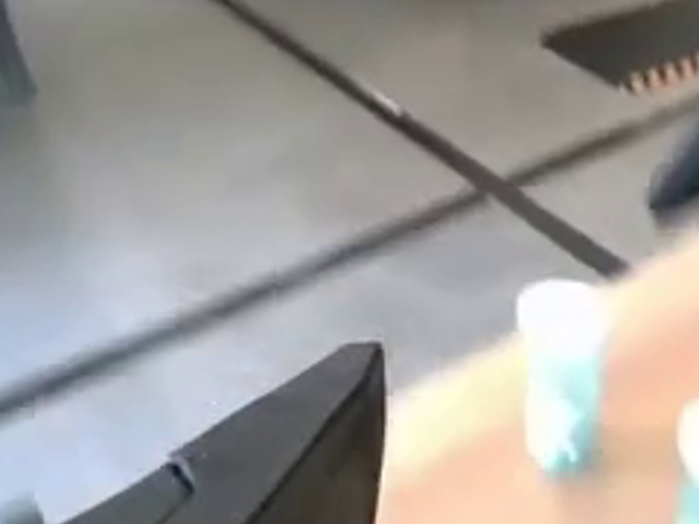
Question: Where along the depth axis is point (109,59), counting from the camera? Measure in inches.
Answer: 119.6 in

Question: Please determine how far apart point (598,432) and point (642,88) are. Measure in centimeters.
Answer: 242.5 cm

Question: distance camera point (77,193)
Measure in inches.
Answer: 94.6 in

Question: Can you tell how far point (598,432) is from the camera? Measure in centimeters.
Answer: 32.2 cm

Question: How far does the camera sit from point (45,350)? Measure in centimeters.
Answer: 193.6 cm

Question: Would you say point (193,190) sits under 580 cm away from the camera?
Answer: yes

